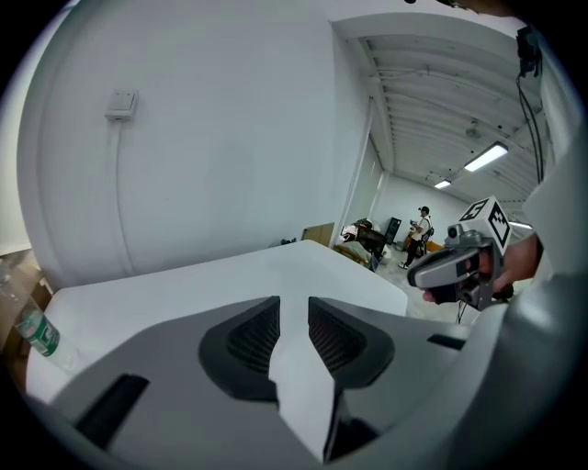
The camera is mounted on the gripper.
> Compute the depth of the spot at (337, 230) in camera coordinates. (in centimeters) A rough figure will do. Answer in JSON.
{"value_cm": 172}
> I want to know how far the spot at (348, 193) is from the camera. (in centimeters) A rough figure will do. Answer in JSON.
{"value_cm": 156}
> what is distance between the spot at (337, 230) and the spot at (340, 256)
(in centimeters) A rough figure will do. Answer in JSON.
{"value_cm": 108}
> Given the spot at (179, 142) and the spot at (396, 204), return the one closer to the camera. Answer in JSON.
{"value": "spot at (179, 142)"}
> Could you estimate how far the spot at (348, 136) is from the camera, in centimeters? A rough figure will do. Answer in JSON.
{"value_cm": 108}
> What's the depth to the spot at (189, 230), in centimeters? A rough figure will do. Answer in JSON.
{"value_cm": 44}
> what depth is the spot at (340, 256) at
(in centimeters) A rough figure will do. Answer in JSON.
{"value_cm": 69}
